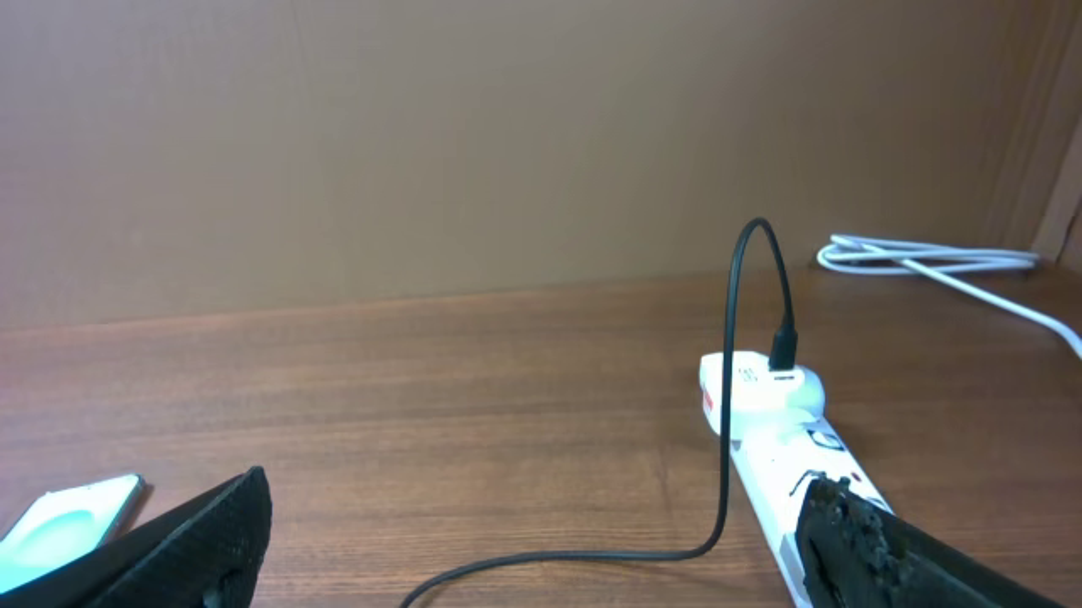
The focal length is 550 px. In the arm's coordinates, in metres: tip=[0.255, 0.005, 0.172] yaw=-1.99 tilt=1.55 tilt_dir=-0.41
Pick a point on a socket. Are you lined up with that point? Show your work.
Socket: pixel (778, 439)
Going straight down, the gripper lands: below the image
Gap right in the image ≈ 0.134 m
Gap up in the image ≈ 0.195 m
Image right, in the arm's axes = (cos(yaw), sin(yaw)) = (cos(-1.99), sin(-1.99)) = (-0.407, -0.913)
Image up, in the arm's axes = (-sin(yaw), cos(yaw)) = (0.913, -0.407)
Move = gap right × image right + gap up × image up = 0.134 × (-0.407, -0.913) + 0.195 × (0.913, -0.407) = (0.123, -0.202) m
Goal = tip + move = (0.255, 0.005) + (0.123, -0.202) = (0.378, -0.197) m
Length of the move = √(0.123² + (-0.202)²) = 0.237 m
Lined up (within 0.02 m)? 0.237 ≥ 0.02, so no
